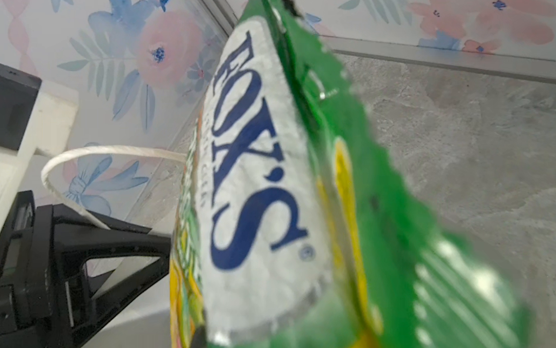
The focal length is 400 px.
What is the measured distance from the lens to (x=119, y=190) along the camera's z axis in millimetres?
680

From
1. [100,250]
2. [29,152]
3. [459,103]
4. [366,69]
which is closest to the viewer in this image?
[29,152]

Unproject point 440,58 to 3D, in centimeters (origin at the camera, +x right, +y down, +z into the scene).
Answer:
(20.3, -14.1, 53.0)

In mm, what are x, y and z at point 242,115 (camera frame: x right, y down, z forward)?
(-9, -13, 91)

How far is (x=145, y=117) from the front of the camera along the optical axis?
0.680 m

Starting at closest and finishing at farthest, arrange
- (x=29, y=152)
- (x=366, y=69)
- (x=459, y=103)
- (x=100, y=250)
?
1. (x=29, y=152)
2. (x=100, y=250)
3. (x=459, y=103)
4. (x=366, y=69)

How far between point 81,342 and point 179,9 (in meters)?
0.580

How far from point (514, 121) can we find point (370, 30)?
222mm

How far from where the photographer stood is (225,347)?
0.225ft

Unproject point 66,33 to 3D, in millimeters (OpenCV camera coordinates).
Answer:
(-315, -195, 530)

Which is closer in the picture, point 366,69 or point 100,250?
point 100,250

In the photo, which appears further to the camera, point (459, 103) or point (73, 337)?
point (459, 103)

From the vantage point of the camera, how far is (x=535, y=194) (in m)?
0.416

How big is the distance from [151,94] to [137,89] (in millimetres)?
29

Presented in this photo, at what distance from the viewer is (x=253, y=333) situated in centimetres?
6.7

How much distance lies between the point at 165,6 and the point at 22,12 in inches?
9.20

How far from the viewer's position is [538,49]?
1.556 feet

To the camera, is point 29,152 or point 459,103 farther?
point 459,103

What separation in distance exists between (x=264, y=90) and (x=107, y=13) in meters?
0.591

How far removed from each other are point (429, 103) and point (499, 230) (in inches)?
6.10

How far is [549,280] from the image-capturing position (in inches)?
15.16

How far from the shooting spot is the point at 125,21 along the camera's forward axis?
0.597 meters

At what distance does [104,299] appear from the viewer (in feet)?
0.767
